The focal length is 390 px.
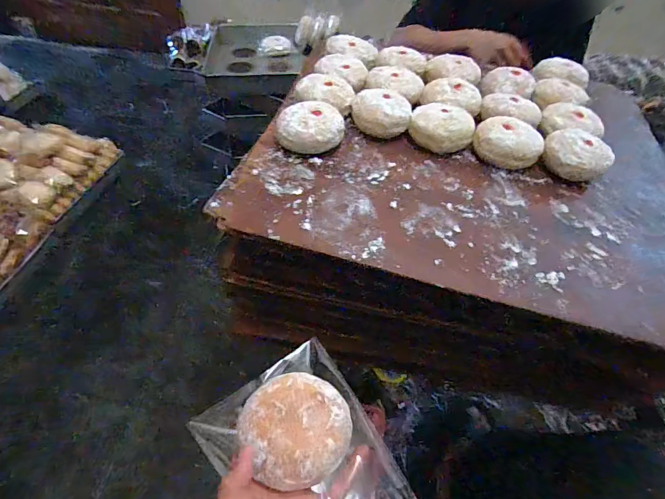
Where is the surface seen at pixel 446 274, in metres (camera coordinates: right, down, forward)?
(0.119, 0.026, 0.410)

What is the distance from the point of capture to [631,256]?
1.470 feet

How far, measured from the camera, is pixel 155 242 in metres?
1.408

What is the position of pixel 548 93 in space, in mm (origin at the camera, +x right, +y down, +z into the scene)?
(347, -250, 633)

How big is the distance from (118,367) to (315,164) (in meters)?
0.973

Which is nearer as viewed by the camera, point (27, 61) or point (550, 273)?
point (550, 273)

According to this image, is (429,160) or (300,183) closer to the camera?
(300,183)

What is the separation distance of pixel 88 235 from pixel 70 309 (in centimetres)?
25.3

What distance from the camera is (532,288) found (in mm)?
407

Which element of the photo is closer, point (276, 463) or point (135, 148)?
point (276, 463)

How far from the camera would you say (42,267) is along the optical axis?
3.751 feet

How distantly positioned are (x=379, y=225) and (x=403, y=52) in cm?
39.0

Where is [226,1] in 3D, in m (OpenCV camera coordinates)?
(-0.538, -1.260, 2.004)

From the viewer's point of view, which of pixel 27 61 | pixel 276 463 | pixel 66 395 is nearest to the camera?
pixel 276 463

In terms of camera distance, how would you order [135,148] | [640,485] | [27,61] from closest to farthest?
[640,485] → [135,148] → [27,61]

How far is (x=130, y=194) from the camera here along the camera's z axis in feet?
4.533

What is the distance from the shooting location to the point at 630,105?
6.132 ft

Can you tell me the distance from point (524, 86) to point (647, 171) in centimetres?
22.0

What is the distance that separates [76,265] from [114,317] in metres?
0.220

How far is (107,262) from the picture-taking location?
1312 millimetres

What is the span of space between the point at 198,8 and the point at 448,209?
2122mm

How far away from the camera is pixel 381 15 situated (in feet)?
6.550

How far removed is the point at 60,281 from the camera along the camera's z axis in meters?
1.183
